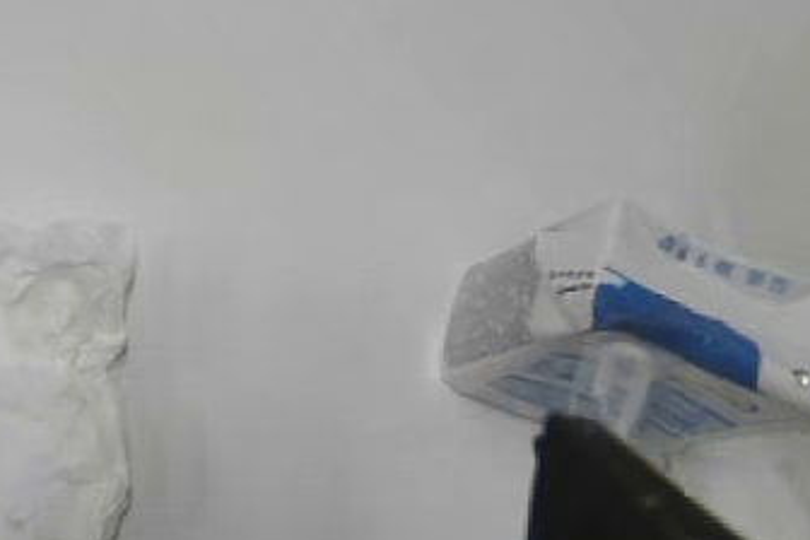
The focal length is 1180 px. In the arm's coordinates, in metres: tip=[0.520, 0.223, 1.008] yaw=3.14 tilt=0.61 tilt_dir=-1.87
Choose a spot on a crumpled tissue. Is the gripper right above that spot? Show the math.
Crumpled tissue: at (66, 398)
Spot straight below the gripper: (78, 477)
Gap right in the image ≈ -0.004 m
Gap up in the image ≈ 0.022 m
Image right, in the arm's axes = (cos(yaw), sin(yaw)) = (cos(3.14), sin(3.14)) = (-1.000, 0.002)
Image up, in the arm's axes = (-sin(yaw), cos(yaw)) = (-0.002, -1.000)
Move = gap right × image right + gap up × image up = -0.004 × (-1.000, 0.002) + 0.022 × (-0.002, -1.000) = (0.004, -0.022) m
Goal = tip + move = (0.520, 0.223) + (0.004, -0.022) = (0.524, 0.201) m
Length of the move = √(0.004² + (-0.022)²) = 0.022 m
Lined up (within 0.02 m)? 0.022 ≥ 0.02, so no
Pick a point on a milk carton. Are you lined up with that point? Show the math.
Milk carton: at (644, 338)
Spot straight below the gripper: (78, 477)
Gap right in the image ≈ 0.121 m
Gap up in the image ≈ 0.034 m
Image right, in the arm's axes = (cos(yaw), sin(yaw)) = (cos(3.14), sin(3.14)) = (-1.000, 0.002)
Image up, in the arm's axes = (-sin(yaw), cos(yaw)) = (-0.002, -1.000)
Move = gap right × image right + gap up × image up = 0.121 × (-1.000, 0.002) + 0.034 × (-0.002, -1.000) = (-0.121, -0.034) m
Goal = tip + move = (0.520, 0.223) + (-0.121, -0.034) = (0.399, 0.189) m
Length of the move = √((-0.121)² + (-0.034)²) = 0.126 m
Lined up (within 0.02 m)? 0.126 ≥ 0.02, so no
